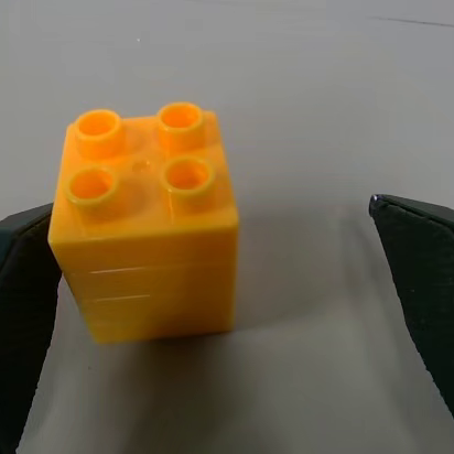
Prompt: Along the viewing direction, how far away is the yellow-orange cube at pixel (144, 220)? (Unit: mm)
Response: 71mm or so.

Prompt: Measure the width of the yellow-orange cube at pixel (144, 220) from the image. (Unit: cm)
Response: I'd estimate 3.0cm.

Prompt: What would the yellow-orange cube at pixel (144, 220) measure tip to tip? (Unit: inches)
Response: 1.8in or so.

